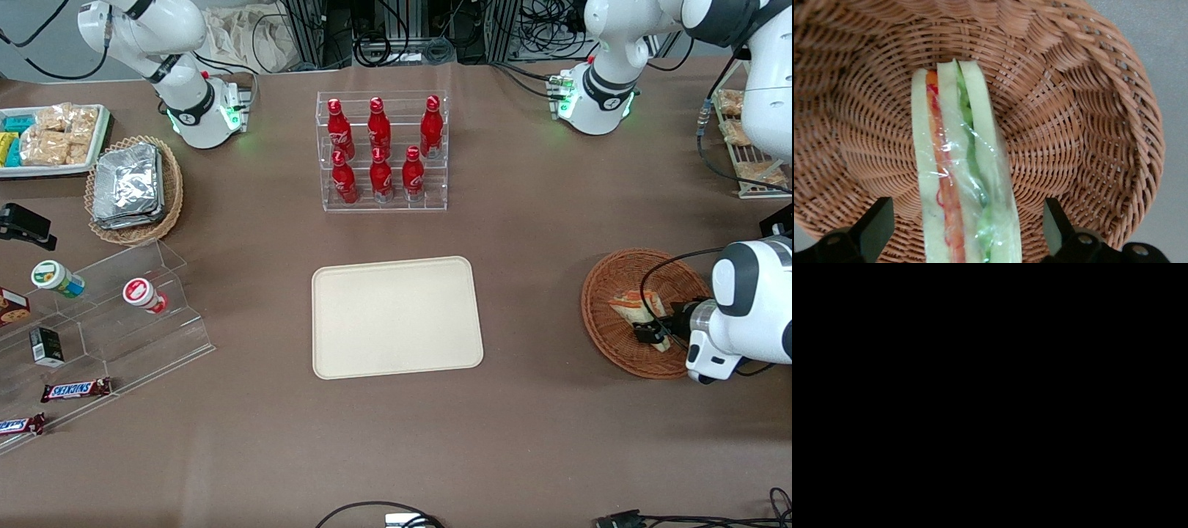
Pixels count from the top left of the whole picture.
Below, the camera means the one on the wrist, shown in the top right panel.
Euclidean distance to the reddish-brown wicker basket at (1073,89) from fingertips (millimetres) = 107
